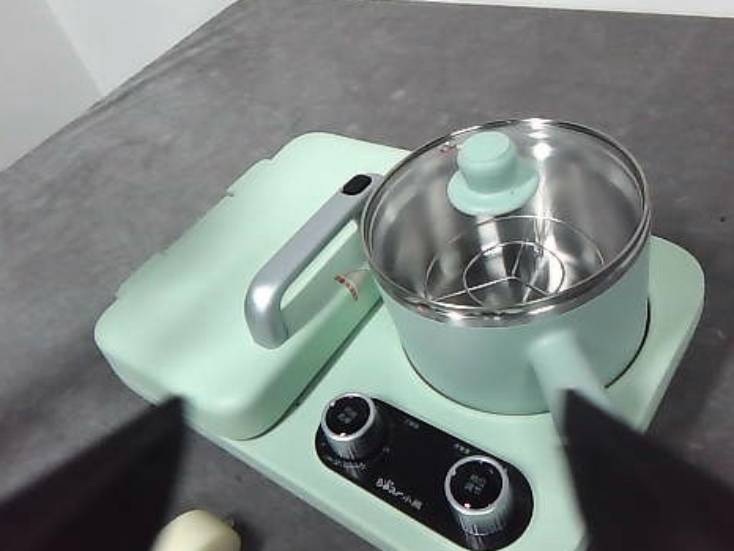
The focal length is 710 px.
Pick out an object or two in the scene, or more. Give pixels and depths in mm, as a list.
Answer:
- steamer (507, 249): 413 mm

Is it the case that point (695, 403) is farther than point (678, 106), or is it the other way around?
point (678, 106)

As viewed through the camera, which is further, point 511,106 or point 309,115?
point 309,115

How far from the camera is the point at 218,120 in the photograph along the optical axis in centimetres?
84.0

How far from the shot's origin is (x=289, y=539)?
44.8 cm

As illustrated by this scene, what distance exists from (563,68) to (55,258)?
55.6 cm

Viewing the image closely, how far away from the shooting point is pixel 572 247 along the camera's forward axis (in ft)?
1.335

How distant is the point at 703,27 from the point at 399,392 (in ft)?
1.751

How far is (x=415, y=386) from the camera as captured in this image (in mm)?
434

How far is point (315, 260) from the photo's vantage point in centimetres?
46.0

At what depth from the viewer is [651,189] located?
575mm

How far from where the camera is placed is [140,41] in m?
1.417

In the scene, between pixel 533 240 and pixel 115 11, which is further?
pixel 115 11

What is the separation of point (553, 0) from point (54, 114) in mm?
1194

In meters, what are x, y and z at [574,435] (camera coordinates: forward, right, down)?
(0.113, 0.032, 0.025)

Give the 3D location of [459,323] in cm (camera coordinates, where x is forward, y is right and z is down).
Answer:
(35.4, 4.6, 2.4)

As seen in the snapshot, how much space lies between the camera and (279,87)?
859 millimetres

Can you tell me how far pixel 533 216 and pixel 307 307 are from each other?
0.151 m
